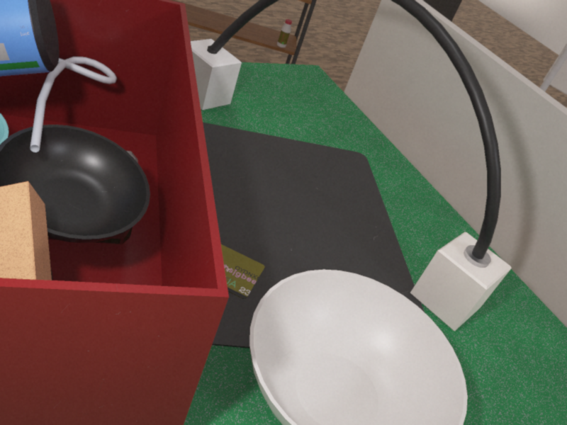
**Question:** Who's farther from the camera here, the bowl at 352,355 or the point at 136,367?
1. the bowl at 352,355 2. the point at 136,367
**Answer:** 1. the bowl at 352,355

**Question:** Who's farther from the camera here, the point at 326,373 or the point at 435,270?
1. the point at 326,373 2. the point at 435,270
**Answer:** 2. the point at 435,270

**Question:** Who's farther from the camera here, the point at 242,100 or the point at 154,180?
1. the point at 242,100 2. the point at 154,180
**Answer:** 1. the point at 242,100

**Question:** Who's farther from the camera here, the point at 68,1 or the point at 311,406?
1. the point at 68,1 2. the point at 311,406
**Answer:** 1. the point at 68,1

